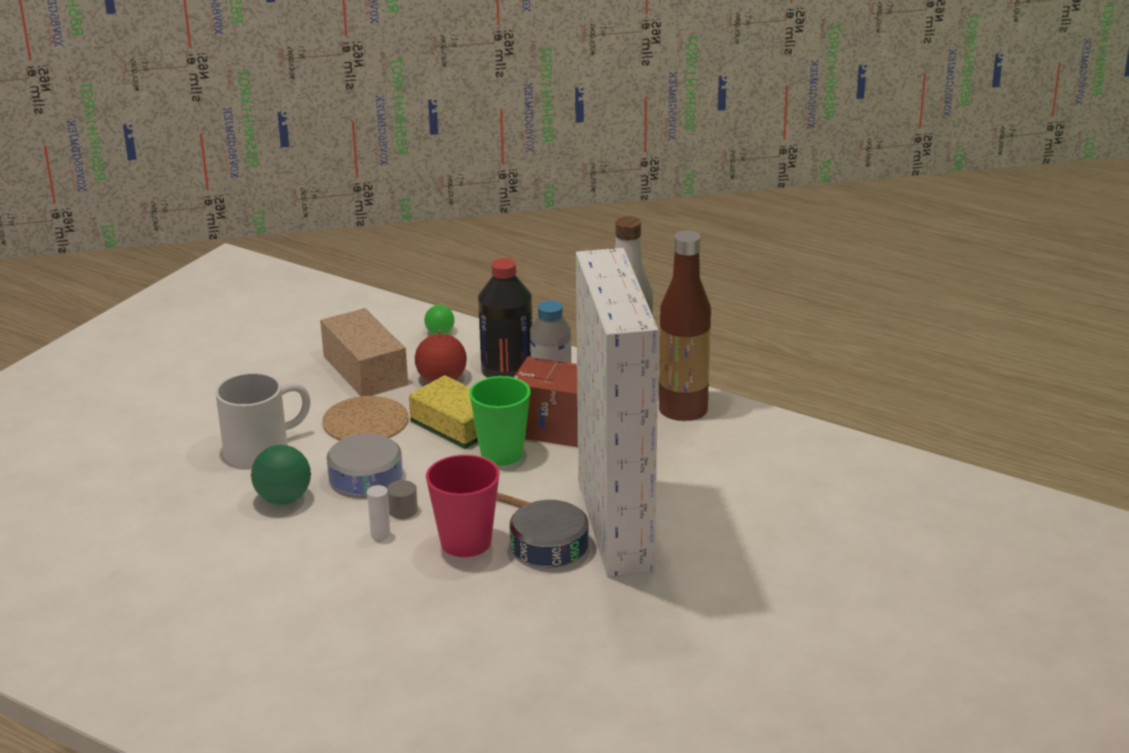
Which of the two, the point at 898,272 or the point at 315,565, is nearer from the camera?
the point at 315,565

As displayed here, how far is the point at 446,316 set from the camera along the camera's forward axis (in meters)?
2.351

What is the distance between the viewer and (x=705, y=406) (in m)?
2.188

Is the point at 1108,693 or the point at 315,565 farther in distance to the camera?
the point at 315,565

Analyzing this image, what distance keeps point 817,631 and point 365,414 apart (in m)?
0.648

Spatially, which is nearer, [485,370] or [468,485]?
[468,485]

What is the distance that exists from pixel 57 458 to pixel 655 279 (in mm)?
2481

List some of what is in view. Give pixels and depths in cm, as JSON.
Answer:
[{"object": "cup", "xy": [464, 503], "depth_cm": 190.3}, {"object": "ball", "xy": [280, 474], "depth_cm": 200.1}]

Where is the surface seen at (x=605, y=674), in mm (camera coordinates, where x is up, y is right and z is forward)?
(-291, 40, 1782)

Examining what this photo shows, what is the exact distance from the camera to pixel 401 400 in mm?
2233

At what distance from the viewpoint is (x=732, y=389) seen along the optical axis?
3.997m

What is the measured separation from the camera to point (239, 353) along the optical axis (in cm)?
234.0

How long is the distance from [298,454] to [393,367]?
254 millimetres

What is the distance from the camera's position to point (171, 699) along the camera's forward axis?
1.757 meters

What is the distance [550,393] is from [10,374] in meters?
0.710

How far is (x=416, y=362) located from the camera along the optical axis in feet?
7.366

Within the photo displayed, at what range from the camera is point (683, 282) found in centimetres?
210.5

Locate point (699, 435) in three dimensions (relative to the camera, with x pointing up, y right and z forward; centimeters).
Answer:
(-6.9, 16.0, 215.6)
